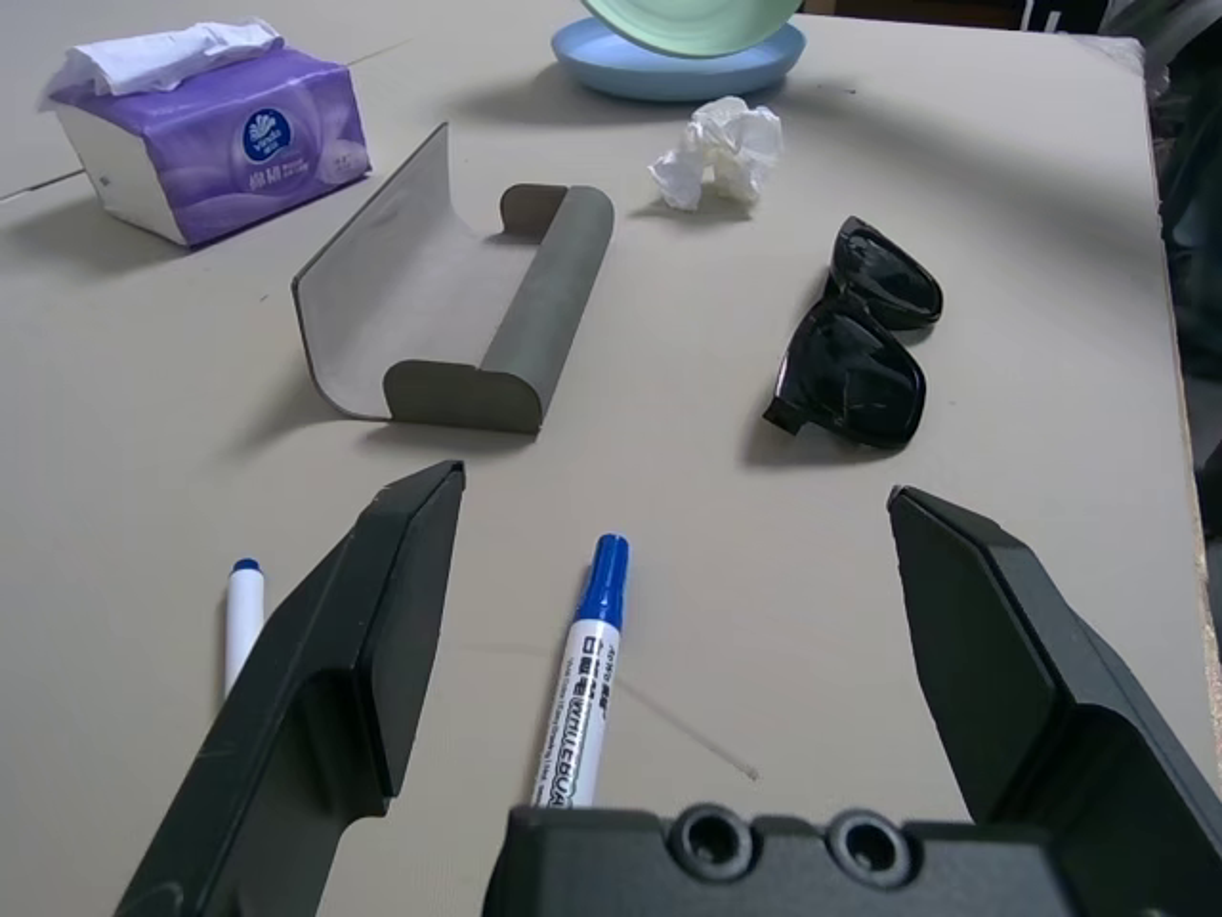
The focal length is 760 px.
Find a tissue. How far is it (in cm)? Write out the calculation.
Location: (732, 134)
Endpoints: (683, 209), (766, 107)
Span in pixels = √((766 - 683)² + (209 - 107)²) = 132 px
Physical span ≈ 6.5 cm
Depth = focal length × physical span / span in pixels = 760 × 6.5 / 132 = 37.4 cm
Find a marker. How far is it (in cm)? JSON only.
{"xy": [566, 782], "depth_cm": 17.6}
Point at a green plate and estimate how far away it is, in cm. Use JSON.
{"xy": [707, 39], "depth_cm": 53.0}
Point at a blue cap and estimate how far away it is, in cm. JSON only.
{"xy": [608, 572], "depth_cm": 22.1}
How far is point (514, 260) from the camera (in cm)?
36.9
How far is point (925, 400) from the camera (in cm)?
28.2
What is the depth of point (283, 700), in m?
0.075
